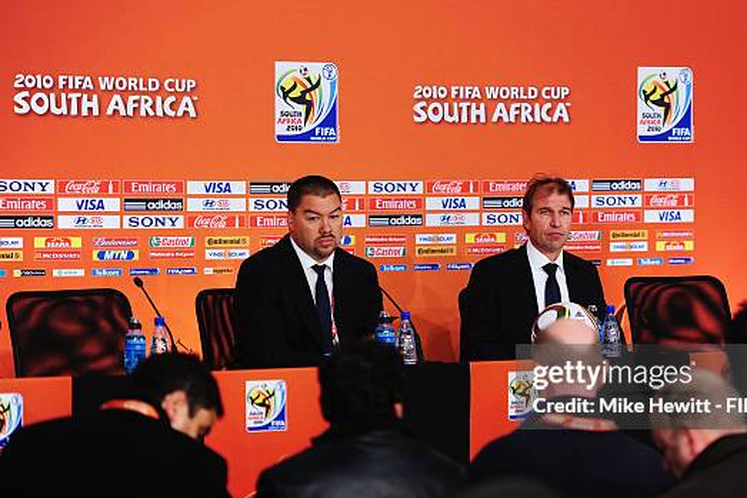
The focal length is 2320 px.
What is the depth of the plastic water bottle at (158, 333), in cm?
935.9
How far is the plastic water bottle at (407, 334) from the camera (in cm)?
990.6
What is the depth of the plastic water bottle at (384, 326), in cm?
975.8
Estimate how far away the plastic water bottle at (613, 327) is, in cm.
968.0
